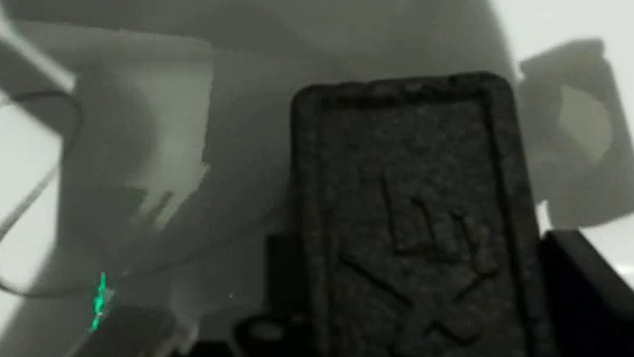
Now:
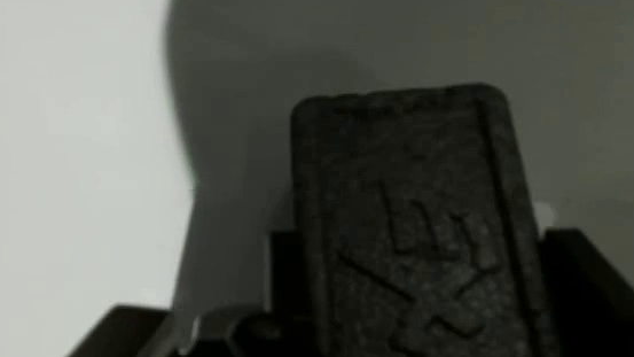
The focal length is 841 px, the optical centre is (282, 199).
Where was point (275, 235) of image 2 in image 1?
on the gripper
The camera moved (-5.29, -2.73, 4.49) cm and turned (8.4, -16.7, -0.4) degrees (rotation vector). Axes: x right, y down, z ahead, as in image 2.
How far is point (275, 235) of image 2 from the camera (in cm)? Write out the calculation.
Match in image 1: it moves with the camera, so can't triangulate
Depth by eye ≈ 15.6 cm
